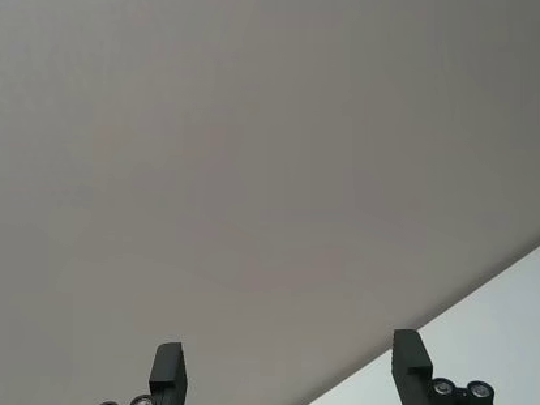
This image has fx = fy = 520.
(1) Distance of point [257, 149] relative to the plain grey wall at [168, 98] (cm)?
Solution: roughly 7.1 cm
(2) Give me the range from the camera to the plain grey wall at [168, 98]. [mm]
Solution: roughly 318 mm
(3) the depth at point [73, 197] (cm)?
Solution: roughly 30.4 cm
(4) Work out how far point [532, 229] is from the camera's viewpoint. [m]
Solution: roughly 0.546 m
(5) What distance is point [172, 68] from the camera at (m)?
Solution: roughly 0.316 m
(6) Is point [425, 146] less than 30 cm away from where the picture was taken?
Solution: no
